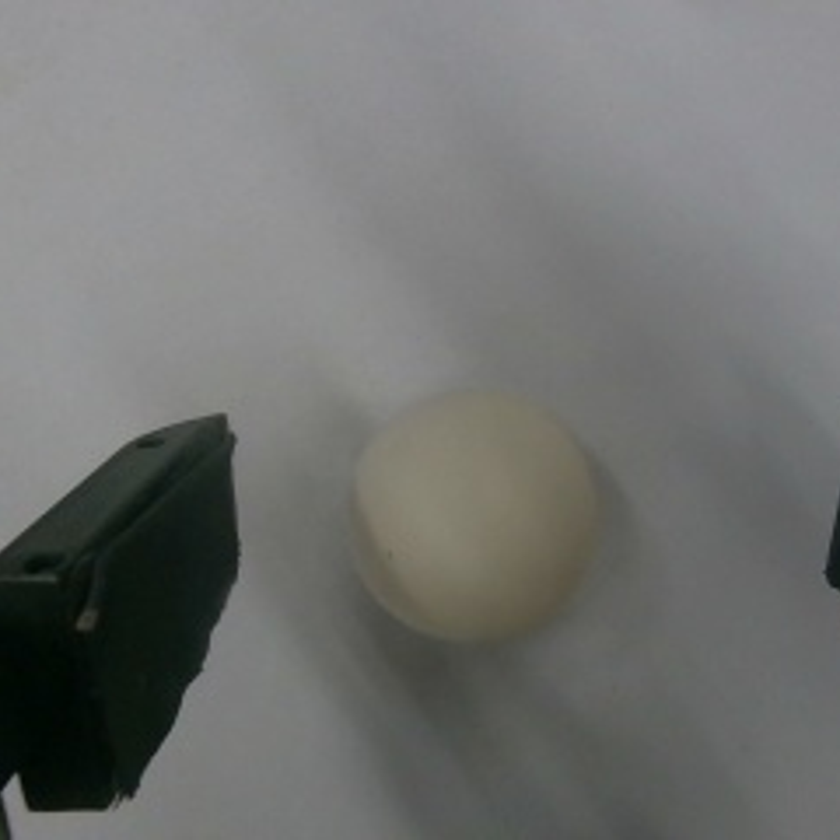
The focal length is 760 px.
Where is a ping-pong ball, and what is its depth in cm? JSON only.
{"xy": [477, 495], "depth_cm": 10.7}
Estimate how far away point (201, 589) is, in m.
0.09
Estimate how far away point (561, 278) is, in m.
0.15
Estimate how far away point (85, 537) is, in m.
0.07
